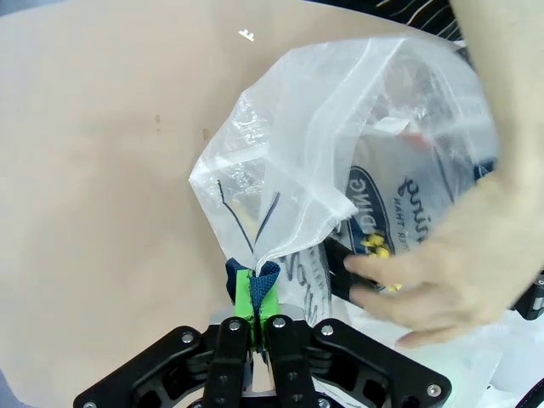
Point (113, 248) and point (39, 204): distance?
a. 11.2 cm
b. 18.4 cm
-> a
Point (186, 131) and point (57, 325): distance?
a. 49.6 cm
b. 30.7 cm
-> b
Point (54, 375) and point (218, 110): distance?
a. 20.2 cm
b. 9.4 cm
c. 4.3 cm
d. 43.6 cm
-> d
